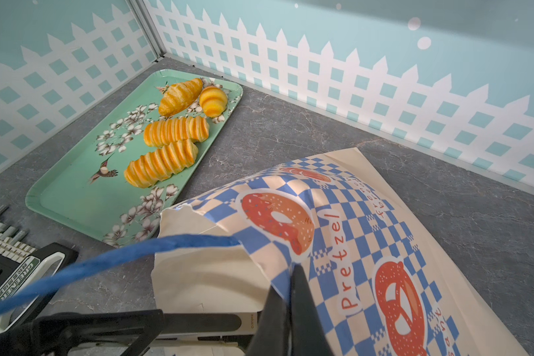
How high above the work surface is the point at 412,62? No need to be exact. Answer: Approx. 159mm
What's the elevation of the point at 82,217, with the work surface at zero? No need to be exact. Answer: Approx. 0mm
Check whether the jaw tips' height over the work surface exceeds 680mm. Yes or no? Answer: No
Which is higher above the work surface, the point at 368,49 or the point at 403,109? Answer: The point at 368,49
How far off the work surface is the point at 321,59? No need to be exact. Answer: Approx. 113mm
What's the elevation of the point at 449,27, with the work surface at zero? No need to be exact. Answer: Approx. 225mm
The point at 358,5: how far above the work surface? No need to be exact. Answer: Approx. 230mm
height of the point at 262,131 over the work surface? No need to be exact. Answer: Approx. 0mm
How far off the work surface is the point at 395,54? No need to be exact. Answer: Approx. 164mm
